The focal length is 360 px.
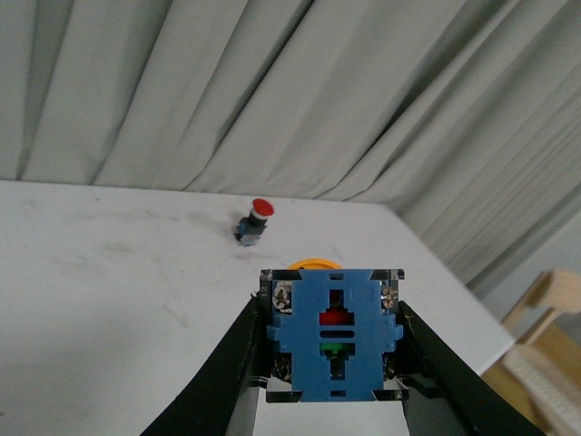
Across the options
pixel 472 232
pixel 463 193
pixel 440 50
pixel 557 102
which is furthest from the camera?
pixel 472 232

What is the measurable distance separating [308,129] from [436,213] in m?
0.567

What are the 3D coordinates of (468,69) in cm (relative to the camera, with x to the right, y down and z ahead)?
(34.8, -29.9, 70.1)

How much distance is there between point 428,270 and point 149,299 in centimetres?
64.9

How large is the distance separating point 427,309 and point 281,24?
1.896 ft

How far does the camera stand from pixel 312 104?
58.9 centimetres

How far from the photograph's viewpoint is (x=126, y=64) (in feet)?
1.281

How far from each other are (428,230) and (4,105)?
1020 mm

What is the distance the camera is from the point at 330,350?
83 mm

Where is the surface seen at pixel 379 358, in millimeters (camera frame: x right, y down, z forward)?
(20, 31, 81)

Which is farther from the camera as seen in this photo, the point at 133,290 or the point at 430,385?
the point at 133,290

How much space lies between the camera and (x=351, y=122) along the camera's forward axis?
663 mm

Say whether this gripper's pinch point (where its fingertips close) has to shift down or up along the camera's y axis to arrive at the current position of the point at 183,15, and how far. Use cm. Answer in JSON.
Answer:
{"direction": "up", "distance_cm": 23.1}

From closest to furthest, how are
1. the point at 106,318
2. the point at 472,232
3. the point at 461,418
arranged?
the point at 461,418
the point at 106,318
the point at 472,232

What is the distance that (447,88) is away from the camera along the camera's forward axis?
0.729 meters

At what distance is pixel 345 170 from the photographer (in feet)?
2.548

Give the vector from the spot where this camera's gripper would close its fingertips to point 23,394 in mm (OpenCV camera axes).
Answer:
(-228, 119, 192)

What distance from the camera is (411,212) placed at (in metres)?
1.038

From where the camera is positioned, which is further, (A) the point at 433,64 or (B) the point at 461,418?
(A) the point at 433,64

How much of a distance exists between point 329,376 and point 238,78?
0.446 m

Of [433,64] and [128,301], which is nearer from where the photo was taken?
[128,301]

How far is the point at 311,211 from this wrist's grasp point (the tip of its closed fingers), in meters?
0.682

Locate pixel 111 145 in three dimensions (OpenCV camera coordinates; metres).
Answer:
(-0.231, -0.099, 0.463)

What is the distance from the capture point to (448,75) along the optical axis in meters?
0.668

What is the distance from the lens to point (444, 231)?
45.43 inches

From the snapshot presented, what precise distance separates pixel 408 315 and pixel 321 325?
0.023 m

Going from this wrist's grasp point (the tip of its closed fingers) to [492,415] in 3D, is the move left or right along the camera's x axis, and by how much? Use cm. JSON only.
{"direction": "right", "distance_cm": 2.6}
